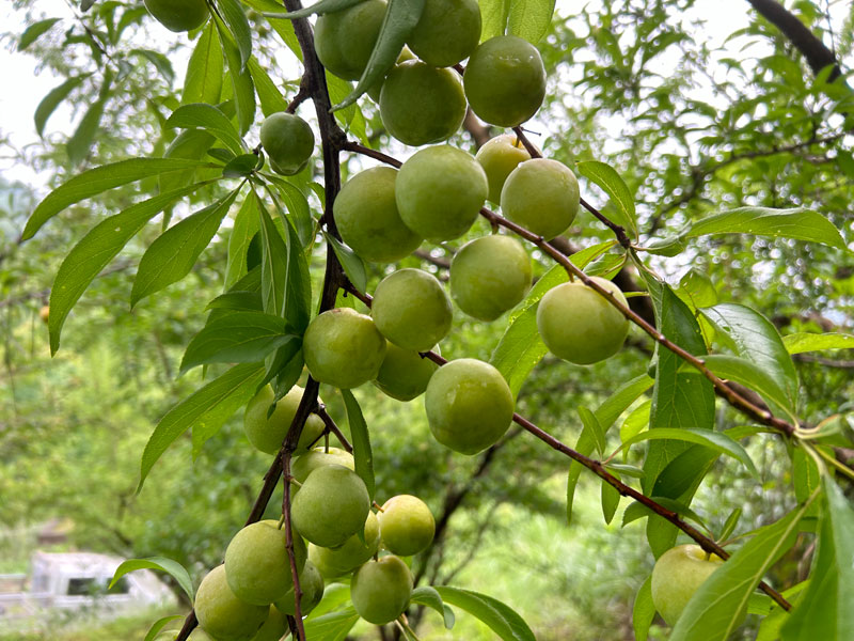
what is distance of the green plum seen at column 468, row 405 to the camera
33.5 centimeters
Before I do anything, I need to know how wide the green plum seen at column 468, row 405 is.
3.3 centimeters
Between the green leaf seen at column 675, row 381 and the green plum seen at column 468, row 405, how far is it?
8.0 centimeters
